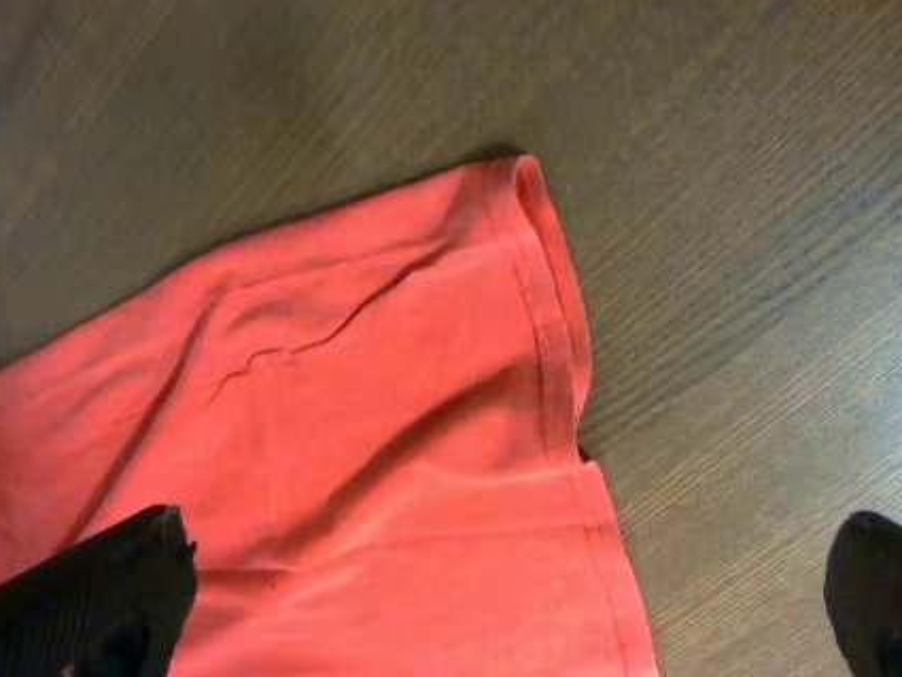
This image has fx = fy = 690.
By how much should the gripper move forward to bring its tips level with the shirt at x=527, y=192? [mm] 200mm
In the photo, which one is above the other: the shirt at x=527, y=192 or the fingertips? the shirt at x=527, y=192
